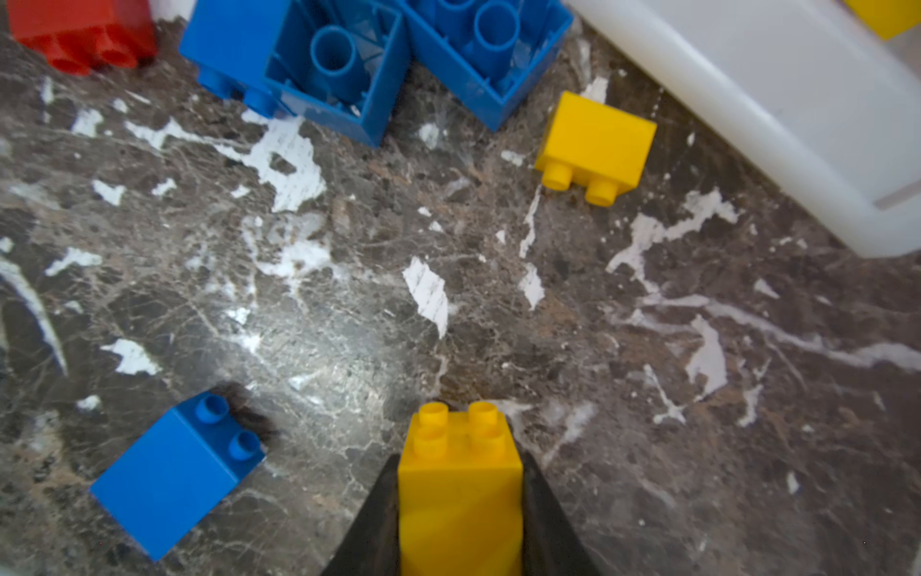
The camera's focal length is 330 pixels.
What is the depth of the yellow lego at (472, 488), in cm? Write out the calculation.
Real span ≈ 3.0 cm
Opposite edges: (398, 489), (521, 488)
Span in pixels = √((521 - 398)² + (489 - 488)²) = 123 px
Depth = focal length × real span / span in pixels = 330 × 3.0 / 123 = 8.0 cm
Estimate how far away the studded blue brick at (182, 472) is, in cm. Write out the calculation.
Real span ≈ 3.1 cm
Opposite edges: (145, 433), (214, 506)
Span in pixels = √((214 - 145)² + (506 - 433)²) = 100 px
Depth = focal length × real span / span in pixels = 330 × 3.1 / 100 = 10.2 cm
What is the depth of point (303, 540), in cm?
12.2
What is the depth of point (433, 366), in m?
0.120
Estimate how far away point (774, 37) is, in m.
0.076
